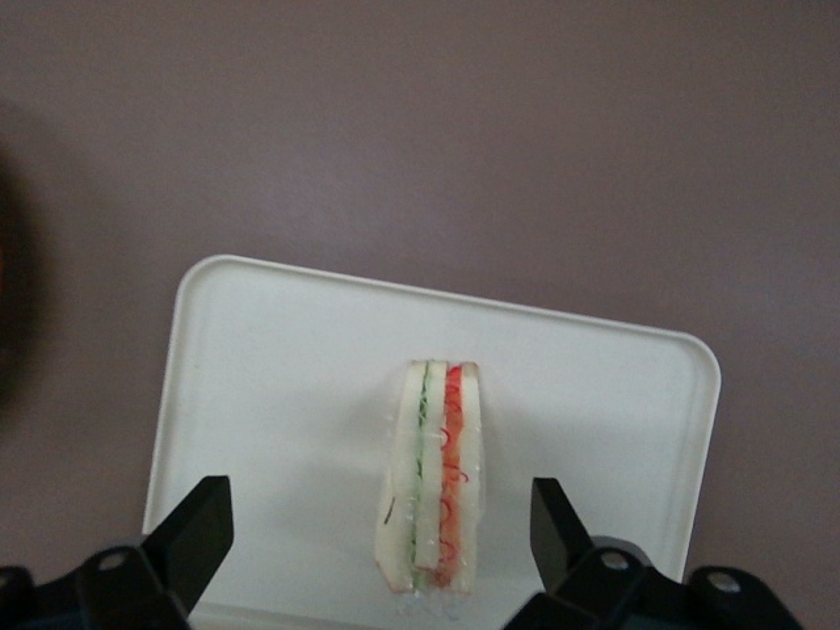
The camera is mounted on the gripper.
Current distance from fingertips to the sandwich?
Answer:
Roughly 123 mm.
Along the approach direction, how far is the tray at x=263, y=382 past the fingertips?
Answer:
Approximately 190 mm.
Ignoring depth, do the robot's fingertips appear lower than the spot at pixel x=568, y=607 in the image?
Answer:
No.
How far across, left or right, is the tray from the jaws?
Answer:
Approximately 99 mm to the left.
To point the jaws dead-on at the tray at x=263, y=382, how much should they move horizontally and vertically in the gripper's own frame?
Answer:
Shift 99 mm to the left and 22 mm down.
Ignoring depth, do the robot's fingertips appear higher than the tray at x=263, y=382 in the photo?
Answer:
No.
